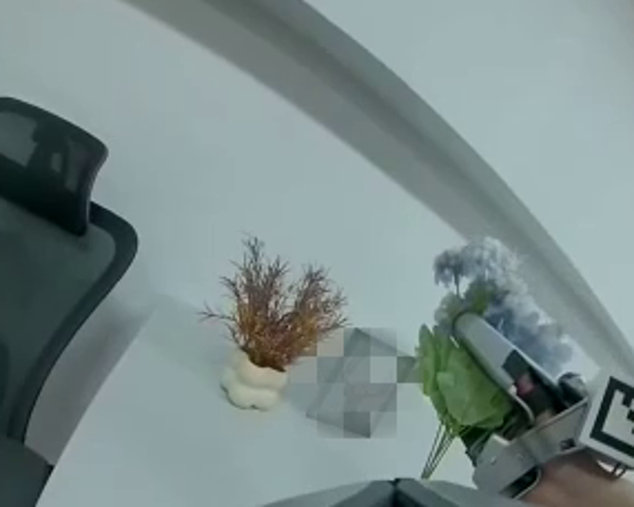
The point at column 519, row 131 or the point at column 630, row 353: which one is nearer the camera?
the point at column 519, row 131
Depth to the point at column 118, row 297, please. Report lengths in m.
0.82 m
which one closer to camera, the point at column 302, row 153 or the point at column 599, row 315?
the point at column 302, row 153
